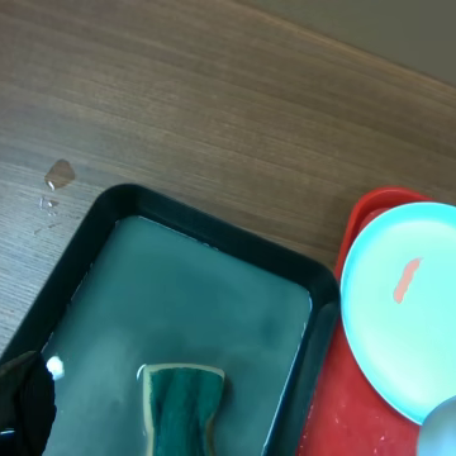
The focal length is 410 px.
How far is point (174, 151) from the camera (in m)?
0.36
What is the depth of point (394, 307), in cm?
33.6
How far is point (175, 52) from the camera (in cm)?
39.5
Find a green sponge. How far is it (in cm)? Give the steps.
Location: (183, 385)
Edges: (145, 409), (215, 409)
Apparent span = 215 − 145 = 70 px
Physical span ≈ 4.6 cm
Depth = focal length × physical span / apparent span = 410 × 4.6 / 70 = 26.9 cm
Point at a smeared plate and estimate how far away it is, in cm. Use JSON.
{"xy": [443, 298], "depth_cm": 34.7}
